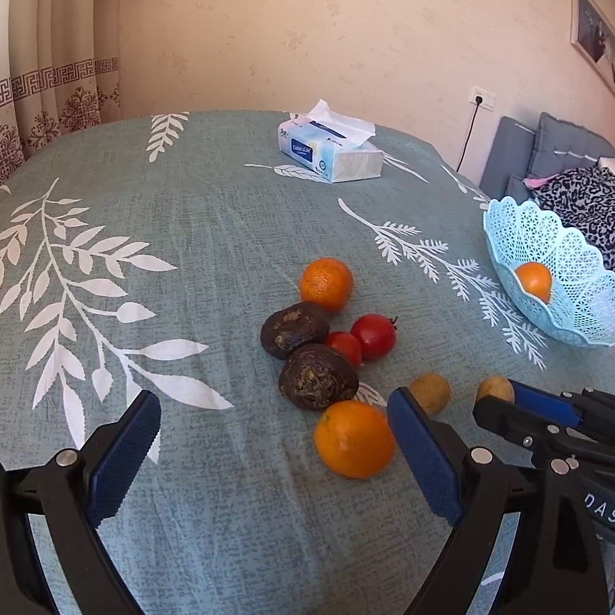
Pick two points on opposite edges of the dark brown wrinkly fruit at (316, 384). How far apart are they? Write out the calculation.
True span ≈ 3.5 cm
Endpoints: (301, 408), (338, 352)
Span in pixels = √((338 - 301)² + (408 - 352)²) = 67 px
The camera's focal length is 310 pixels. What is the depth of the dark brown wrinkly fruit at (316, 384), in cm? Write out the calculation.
Distance from the camera = focal length · true span / span in pixels = 310 · 3.5 / 67 = 16.2 cm
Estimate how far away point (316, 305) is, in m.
0.183
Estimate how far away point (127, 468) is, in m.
0.080
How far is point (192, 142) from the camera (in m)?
0.400
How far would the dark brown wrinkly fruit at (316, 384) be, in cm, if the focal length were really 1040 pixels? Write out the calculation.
Distance from the camera = focal length · true span / span in pixels = 1040 · 3.5 / 67 = 54.3 cm
